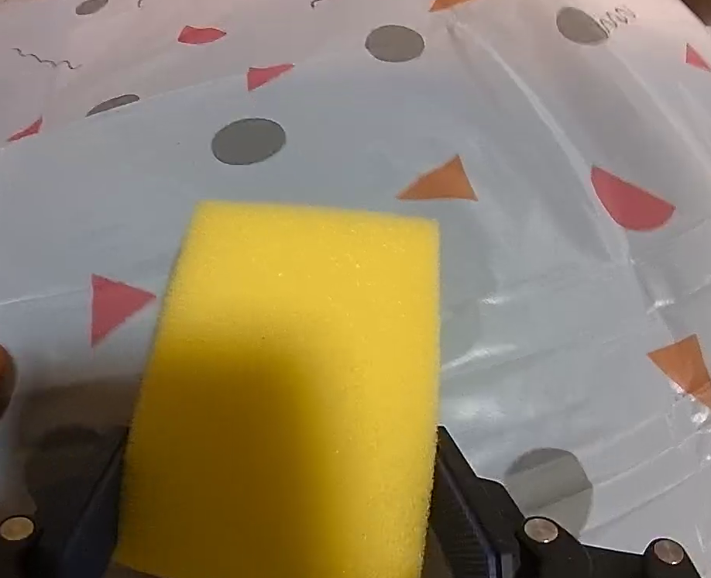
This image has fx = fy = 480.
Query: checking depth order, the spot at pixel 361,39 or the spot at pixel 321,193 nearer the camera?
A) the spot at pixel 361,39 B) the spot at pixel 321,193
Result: B)
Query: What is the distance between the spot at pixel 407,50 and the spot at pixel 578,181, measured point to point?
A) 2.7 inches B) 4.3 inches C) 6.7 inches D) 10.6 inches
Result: B)
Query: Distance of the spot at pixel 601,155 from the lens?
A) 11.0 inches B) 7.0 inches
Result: B)
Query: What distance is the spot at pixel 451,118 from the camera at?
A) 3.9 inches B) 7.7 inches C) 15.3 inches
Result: B)
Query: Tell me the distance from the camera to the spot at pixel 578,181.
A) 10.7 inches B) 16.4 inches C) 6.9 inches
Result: C)
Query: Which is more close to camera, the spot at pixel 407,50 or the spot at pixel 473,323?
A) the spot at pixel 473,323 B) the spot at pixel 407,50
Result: A)
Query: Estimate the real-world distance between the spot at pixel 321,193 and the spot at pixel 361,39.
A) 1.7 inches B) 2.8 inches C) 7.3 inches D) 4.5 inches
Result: D)
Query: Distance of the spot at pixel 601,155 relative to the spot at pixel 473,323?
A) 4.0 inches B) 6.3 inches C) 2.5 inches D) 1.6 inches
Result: A)
